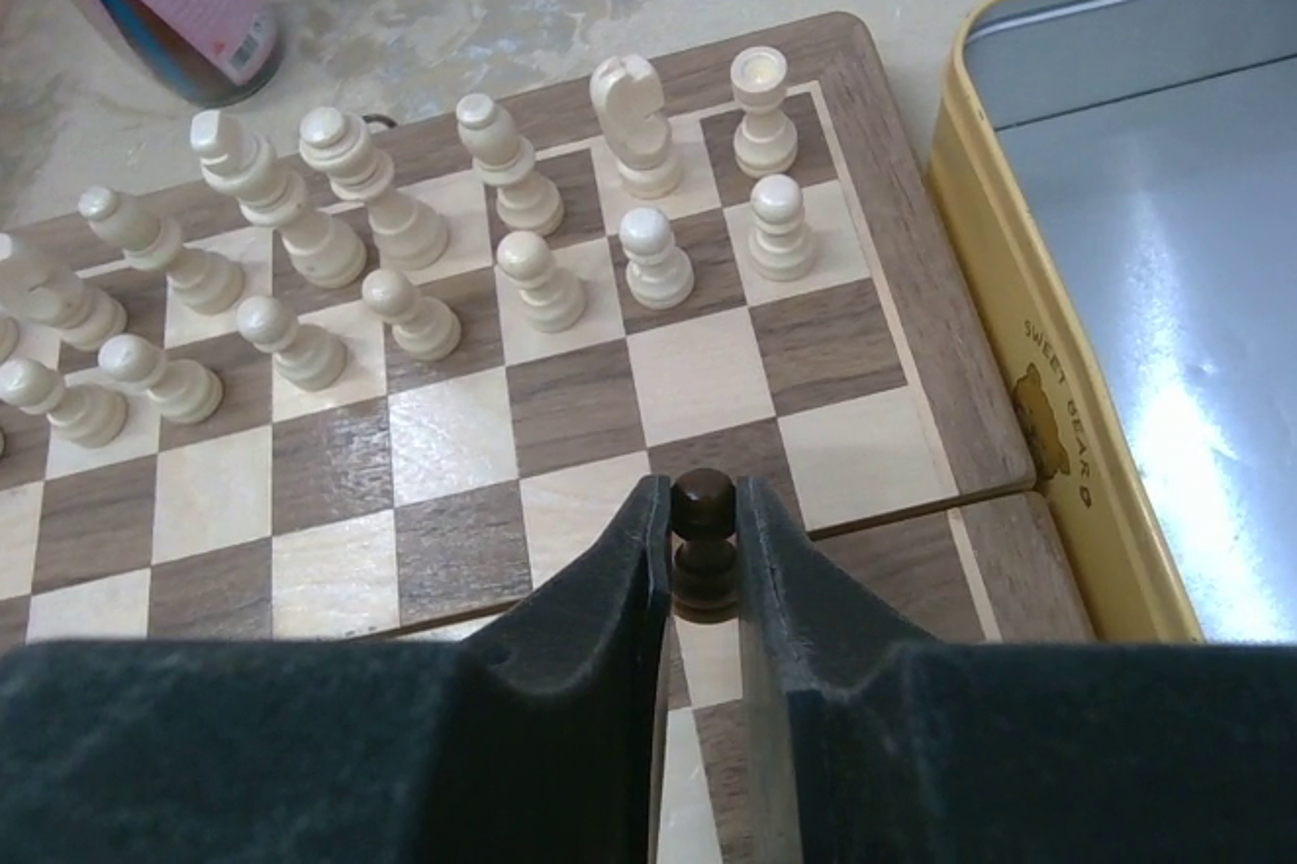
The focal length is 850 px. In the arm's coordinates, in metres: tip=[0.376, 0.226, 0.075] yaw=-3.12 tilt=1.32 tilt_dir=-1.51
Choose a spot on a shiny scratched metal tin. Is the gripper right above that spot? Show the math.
Shiny scratched metal tin: at (1276, 183)
Where the gripper would land: (732, 550)
Error right in the picture ≈ 0.144 m
Error up in the picture ≈ 0.099 m
Picture right, in the arm's axes = (cos(yaw), sin(yaw)) = (cos(-3.12), sin(-3.12)) = (-1.000, -0.022)
Picture up, in the arm's axes = (-sin(yaw), cos(yaw)) = (0.022, -1.000)
Move = error right × picture right + error up × picture up = 0.144 × (-1.000, -0.022) + 0.099 × (0.022, -1.000) = (-0.142, -0.102) m
Target = tip + move = (0.376, 0.226) + (-0.142, -0.102) = (0.234, 0.124) m
Length of the move = √((-0.142)² + (-0.102)²) = 0.175 m
Lined up (within 0.02 m)? 0.175 ≥ 0.02, so no
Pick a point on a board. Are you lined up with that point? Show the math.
Board: at (365, 510)
Where the gripper would land: (732, 550)
Error right in the picture ≈ -0.086 m
Error up in the picture ≈ 0.012 m
Picture right, in the arm's axes = (cos(yaw), sin(yaw)) = (cos(-3.12), sin(-3.12)) = (-1.000, -0.022)
Picture up, in the arm's axes = (-sin(yaw), cos(yaw)) = (0.022, -1.000)
Move = error right × picture right + error up × picture up = -0.086 × (-1.000, -0.022) + 0.012 × (0.022, -1.000) = (0.086, -0.010) m
Target = tip + move = (0.376, 0.226) + (0.086, -0.010) = (0.462, 0.216) m
Length of the move = √(0.086² + (-0.010)²) = 0.087 m
Lined up (within 0.02 m)? 0.087 ≥ 0.02, so no
